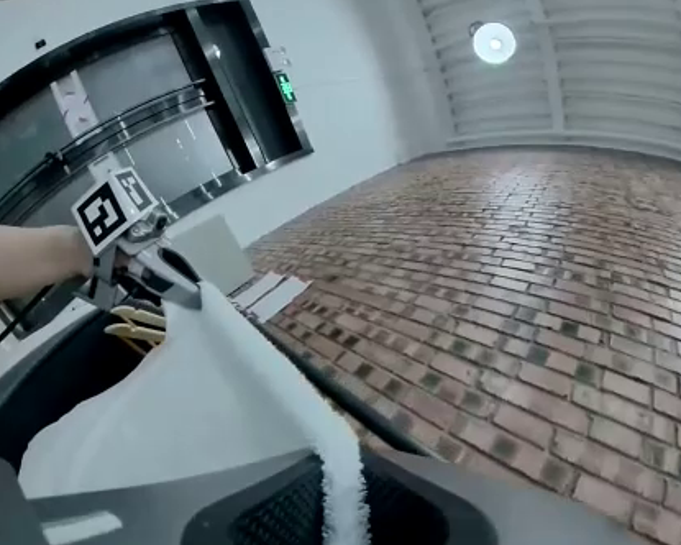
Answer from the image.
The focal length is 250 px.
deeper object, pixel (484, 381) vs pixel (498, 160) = pixel (498, 160)
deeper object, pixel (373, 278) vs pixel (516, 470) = pixel (373, 278)
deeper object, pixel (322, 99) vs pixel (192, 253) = pixel (322, 99)
